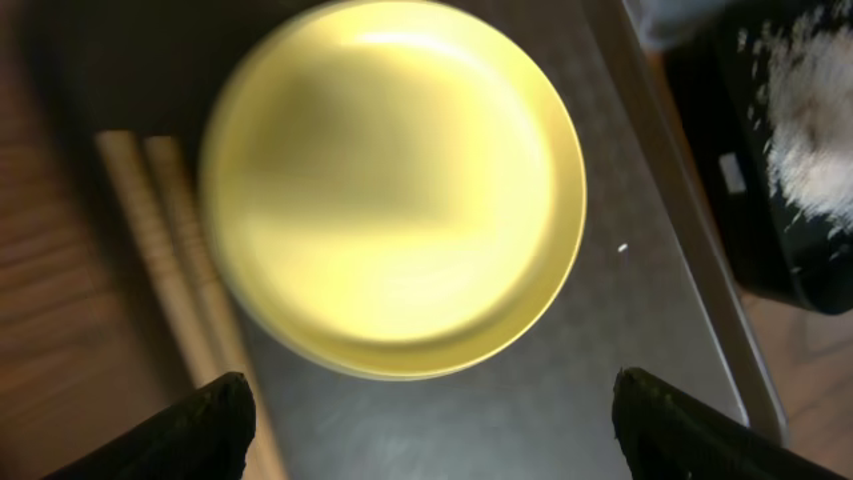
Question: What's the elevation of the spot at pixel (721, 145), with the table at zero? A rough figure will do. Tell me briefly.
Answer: Its height is 2cm.

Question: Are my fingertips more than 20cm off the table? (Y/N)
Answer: N

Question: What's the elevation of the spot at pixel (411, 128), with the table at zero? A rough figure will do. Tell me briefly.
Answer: It's 0cm up.

